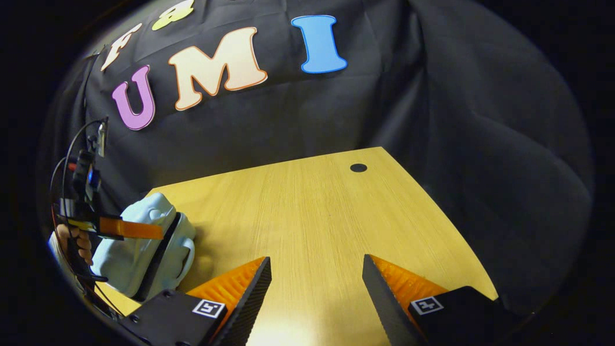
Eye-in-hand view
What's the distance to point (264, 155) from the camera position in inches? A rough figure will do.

Approximately 31 inches.

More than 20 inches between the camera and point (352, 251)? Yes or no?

No.

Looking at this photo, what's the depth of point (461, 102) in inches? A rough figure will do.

Approximately 21 inches.

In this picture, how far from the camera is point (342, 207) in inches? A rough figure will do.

Approximately 19 inches.

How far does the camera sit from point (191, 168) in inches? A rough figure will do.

Approximately 30 inches.

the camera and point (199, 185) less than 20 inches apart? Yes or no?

No.

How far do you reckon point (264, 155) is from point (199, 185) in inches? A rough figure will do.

Approximately 13 inches.

